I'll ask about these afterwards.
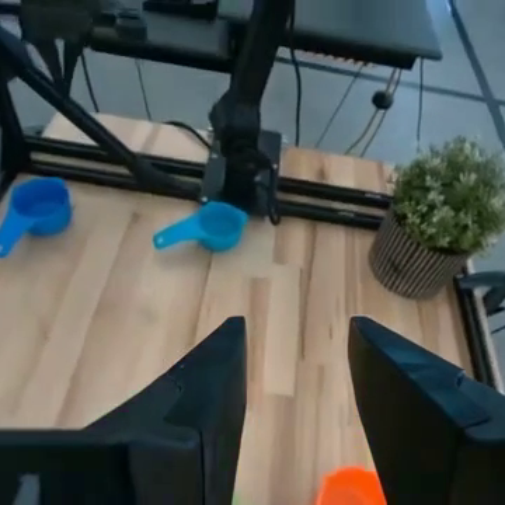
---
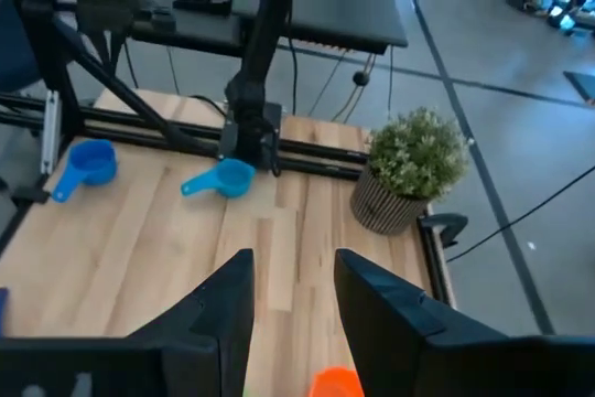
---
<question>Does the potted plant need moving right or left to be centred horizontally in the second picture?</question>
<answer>left</answer>
